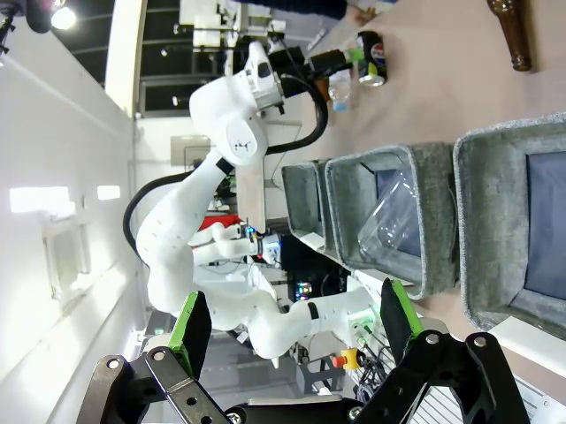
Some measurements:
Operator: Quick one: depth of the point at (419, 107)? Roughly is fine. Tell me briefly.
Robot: Roughly 0.5 m from the viewpoint.
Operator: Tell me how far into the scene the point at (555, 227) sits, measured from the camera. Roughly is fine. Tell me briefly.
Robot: Estimated at 0.3 m.
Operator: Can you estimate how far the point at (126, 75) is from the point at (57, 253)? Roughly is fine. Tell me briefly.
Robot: Estimated: 3.5 m.
